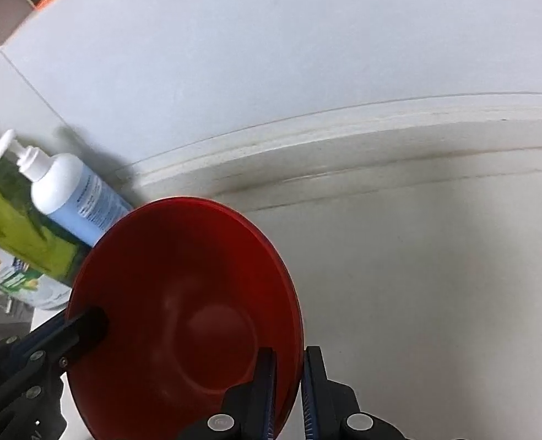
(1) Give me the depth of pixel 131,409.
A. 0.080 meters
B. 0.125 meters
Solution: B
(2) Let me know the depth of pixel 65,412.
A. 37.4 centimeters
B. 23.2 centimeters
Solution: B
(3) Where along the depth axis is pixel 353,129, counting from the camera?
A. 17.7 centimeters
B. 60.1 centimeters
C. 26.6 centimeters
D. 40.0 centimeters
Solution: C
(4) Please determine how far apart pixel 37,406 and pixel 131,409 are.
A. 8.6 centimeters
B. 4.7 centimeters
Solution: B
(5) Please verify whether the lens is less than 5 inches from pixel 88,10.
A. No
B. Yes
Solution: A
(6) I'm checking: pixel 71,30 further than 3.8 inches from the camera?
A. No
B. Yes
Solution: B
